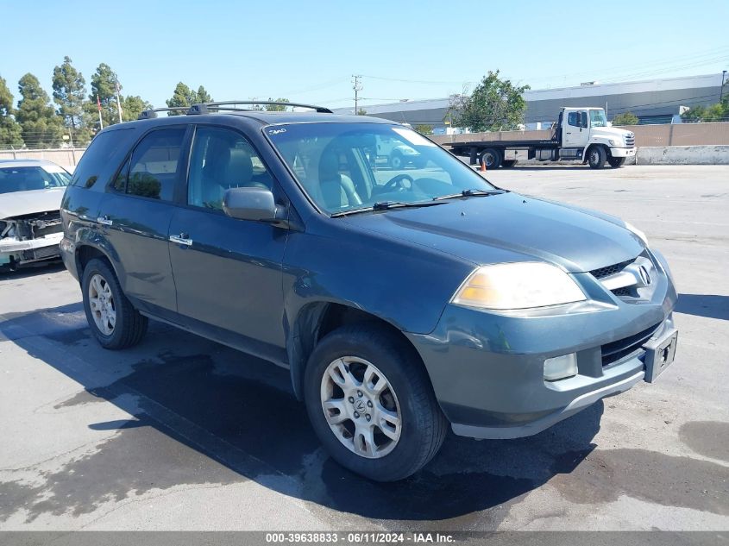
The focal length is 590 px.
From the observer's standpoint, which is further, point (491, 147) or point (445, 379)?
point (491, 147)

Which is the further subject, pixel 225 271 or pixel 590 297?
pixel 225 271

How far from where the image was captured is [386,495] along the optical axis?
3.04 meters

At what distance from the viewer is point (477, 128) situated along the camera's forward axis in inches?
2105

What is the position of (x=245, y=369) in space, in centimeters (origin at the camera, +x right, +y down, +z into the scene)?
(-97, 79, 479)

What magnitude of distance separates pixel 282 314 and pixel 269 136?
3.79 ft

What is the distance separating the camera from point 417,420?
282 centimetres

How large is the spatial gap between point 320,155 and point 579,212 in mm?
1703

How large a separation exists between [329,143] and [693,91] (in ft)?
242

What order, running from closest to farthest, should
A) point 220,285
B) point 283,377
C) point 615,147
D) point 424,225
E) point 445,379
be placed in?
1. point 445,379
2. point 424,225
3. point 220,285
4. point 283,377
5. point 615,147

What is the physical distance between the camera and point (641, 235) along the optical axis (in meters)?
3.70

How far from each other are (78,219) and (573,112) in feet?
84.7

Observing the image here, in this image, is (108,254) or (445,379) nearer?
(445,379)

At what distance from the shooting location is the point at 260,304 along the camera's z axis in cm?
358

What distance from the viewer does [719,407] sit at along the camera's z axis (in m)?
3.79

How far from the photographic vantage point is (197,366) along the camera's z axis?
16.1ft

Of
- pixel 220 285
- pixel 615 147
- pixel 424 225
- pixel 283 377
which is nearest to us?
pixel 424 225

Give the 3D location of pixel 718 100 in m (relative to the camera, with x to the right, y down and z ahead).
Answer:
(39.11, -19.08, 65.12)

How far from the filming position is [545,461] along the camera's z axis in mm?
3291

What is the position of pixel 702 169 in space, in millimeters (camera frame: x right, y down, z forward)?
(13896, -4254, 24203)

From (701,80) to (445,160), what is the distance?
242 ft

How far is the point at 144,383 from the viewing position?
457cm

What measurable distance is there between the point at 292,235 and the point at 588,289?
5.27ft
